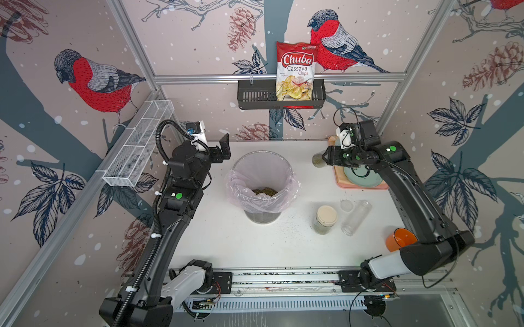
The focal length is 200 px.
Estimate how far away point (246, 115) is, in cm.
115.6
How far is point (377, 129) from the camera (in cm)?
120.8
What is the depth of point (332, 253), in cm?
82.0
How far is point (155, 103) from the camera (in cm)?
93.4
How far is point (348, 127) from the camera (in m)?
0.589
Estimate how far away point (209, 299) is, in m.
0.714
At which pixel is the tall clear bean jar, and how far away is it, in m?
(347, 229), 0.850 m
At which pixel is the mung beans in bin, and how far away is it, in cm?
(267, 191), 99.7 cm
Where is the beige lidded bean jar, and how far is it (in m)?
(326, 216), 0.771 m
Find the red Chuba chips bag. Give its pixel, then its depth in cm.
(294, 81), 89.0 cm
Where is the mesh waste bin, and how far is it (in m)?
(265, 217), 0.850 m
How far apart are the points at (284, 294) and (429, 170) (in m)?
0.773
